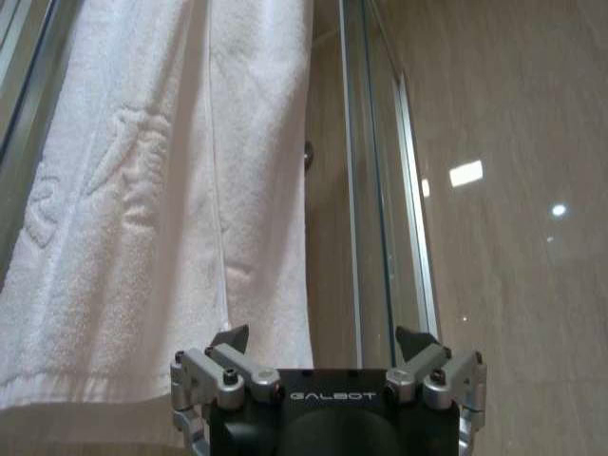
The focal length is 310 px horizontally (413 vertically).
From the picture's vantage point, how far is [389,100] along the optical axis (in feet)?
3.590

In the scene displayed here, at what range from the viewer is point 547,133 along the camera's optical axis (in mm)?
818

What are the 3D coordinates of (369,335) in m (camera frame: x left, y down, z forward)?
(-0.100, 0.133, 0.526)

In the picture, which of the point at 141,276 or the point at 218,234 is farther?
the point at 218,234

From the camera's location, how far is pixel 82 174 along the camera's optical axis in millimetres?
337

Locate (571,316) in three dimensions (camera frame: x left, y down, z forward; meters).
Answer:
(-0.597, 0.147, 0.707)

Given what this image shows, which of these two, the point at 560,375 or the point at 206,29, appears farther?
the point at 560,375

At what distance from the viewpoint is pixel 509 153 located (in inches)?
33.81

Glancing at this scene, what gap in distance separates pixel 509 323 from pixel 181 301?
0.784 metres

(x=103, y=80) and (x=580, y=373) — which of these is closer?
(x=103, y=80)

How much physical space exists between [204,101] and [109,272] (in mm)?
225

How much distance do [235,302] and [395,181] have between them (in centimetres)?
73.5

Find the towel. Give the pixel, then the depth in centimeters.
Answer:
[161,199], 31.6 centimeters

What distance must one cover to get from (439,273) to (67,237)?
0.860m

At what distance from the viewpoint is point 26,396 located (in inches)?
8.75

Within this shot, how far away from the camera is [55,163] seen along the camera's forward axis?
1.149 ft

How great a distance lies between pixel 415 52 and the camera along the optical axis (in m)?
1.115

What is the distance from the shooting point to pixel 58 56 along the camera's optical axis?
548mm
